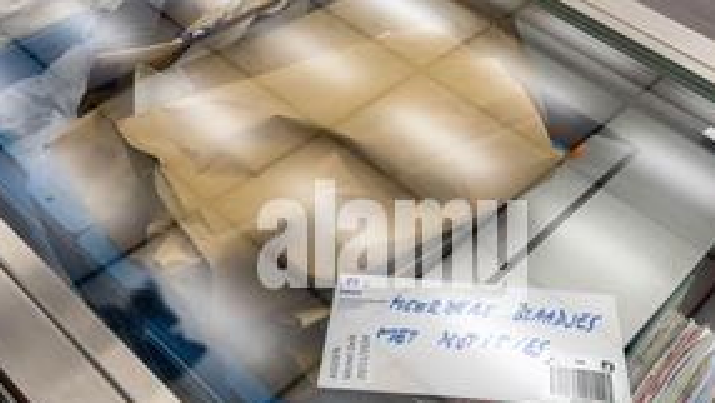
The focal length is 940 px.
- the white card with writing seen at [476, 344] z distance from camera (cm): 92.0
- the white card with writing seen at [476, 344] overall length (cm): 29.2
